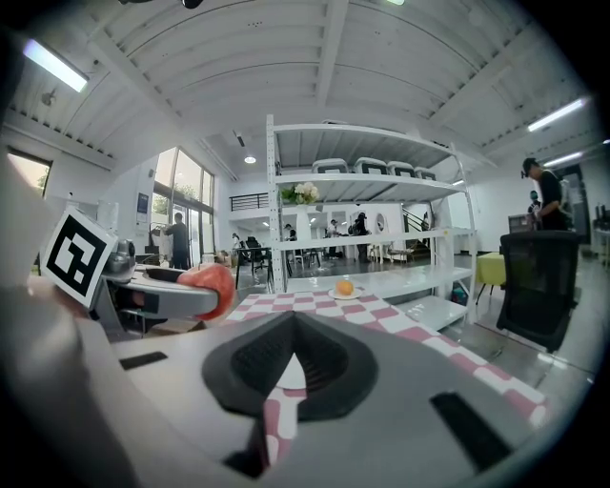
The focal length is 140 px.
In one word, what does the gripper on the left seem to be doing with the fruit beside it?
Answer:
Grasping
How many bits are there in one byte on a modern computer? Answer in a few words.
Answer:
Eight bits
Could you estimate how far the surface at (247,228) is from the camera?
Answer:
19.4ft.
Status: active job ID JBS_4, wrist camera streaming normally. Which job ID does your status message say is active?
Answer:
JBS_4
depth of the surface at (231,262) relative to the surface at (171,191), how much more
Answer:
The gap is 6.8ft.
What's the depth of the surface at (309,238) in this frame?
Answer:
About 3.0ft.
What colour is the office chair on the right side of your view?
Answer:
The office chair is black.
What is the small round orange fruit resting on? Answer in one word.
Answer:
Plate
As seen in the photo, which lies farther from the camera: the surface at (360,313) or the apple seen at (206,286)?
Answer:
That's the surface at (360,313).
